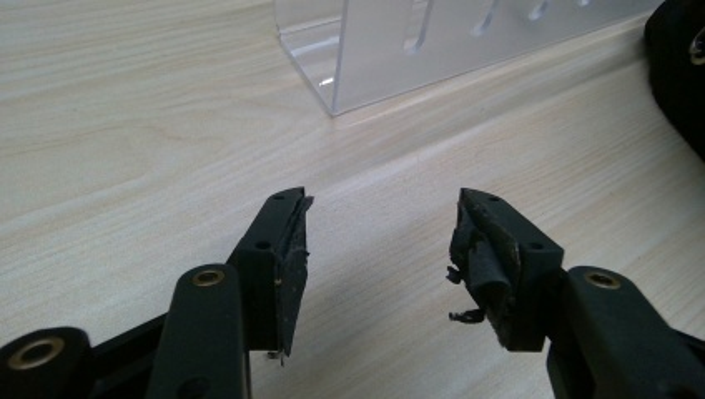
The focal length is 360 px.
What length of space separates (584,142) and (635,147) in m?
0.030

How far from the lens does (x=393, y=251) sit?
14.1cm

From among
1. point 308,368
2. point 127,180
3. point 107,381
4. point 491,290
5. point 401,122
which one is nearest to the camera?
point 107,381

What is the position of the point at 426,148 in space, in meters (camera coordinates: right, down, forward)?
(0.035, -0.024, 0.170)

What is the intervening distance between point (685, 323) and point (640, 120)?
11.3cm

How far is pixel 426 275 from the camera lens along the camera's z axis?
138 millimetres

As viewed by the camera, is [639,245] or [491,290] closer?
[491,290]

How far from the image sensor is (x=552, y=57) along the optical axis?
217 millimetres

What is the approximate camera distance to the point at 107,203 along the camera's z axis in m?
0.138

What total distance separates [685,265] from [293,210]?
6.75 inches

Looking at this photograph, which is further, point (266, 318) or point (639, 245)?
point (639, 245)

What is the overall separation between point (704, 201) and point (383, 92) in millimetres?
165

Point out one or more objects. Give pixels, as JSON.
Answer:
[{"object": "clear acrylic rack", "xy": [433, 50]}]

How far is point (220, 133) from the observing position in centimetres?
16.0

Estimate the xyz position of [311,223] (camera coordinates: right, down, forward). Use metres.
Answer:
(-0.016, 0.009, 0.144)

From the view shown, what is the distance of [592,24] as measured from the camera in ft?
0.740

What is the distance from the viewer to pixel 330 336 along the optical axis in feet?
0.405

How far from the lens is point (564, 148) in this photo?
0.590 feet
